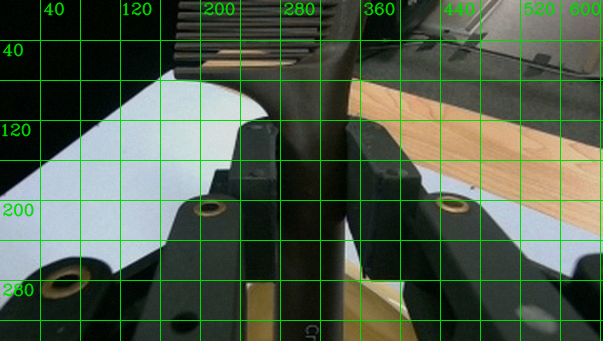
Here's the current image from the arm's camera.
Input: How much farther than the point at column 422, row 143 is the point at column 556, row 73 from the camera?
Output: 99.3 cm
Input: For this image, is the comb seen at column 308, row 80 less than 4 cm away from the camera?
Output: nope
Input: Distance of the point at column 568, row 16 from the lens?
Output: 156.8 cm
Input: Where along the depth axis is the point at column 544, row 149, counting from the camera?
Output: 34.7 cm
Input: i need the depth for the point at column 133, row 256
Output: 32.3 cm
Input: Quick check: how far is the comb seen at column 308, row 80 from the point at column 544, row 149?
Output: 33.1 cm
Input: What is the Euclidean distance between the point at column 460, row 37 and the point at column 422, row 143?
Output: 146.1 cm
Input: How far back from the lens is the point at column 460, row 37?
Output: 161.4 cm
